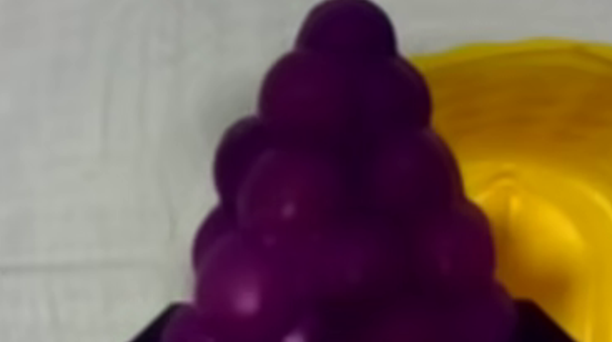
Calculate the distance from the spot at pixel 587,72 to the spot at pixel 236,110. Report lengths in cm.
About 16.3 centimetres
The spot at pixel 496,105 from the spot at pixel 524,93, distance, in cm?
About 1.2 centimetres
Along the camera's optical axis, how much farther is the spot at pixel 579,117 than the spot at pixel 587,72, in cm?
About 3.5 centimetres
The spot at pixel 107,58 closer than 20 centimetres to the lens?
No
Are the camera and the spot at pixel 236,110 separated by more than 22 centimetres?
Yes
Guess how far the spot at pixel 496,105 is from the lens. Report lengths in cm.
About 21.6 centimetres
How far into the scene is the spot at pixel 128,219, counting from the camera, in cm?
About 29.5 centimetres
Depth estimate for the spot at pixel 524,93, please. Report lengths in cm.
About 20.7 centimetres
